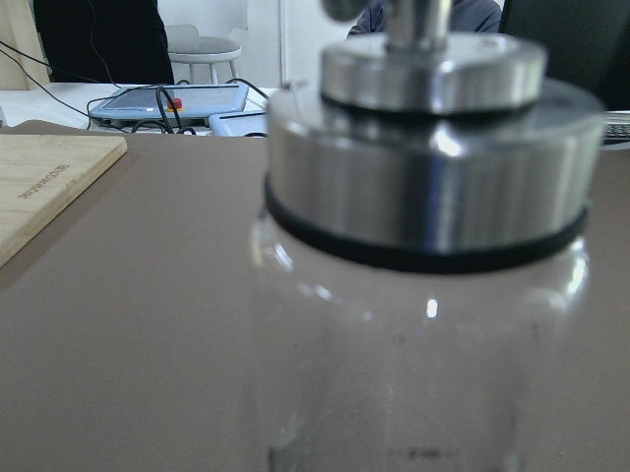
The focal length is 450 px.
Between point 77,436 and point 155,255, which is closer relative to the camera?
point 77,436

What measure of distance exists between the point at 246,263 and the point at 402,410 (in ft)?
0.499

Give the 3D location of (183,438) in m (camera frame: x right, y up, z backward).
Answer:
(-0.059, -0.091, -0.202)

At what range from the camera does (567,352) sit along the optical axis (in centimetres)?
25.1

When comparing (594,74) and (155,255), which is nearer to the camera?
(155,255)

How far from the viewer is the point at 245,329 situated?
262mm

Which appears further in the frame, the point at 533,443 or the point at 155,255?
the point at 155,255

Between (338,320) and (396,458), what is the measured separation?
0.083 metres

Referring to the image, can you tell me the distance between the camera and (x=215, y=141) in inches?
20.95

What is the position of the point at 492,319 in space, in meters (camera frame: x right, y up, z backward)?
(0.104, -0.050, -0.269)

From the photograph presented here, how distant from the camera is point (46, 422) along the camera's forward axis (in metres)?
0.208

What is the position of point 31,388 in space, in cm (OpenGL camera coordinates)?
(-14.0, -7.6, -22.4)

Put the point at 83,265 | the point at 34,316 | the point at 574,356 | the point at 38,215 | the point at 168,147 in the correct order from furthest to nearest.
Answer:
the point at 168,147 > the point at 38,215 > the point at 83,265 > the point at 34,316 > the point at 574,356

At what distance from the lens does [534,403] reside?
222 mm

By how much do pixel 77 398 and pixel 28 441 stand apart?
1.02 inches

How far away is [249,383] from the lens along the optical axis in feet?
0.749

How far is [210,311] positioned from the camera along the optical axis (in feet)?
0.905

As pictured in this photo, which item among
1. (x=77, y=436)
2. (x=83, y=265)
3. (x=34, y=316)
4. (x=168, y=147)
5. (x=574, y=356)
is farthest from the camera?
(x=168, y=147)

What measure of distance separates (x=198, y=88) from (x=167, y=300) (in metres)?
0.875

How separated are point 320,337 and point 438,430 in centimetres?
7.6

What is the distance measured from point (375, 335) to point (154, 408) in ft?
0.385

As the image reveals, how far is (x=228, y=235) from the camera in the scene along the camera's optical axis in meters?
0.352

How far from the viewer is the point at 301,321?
0.264 meters
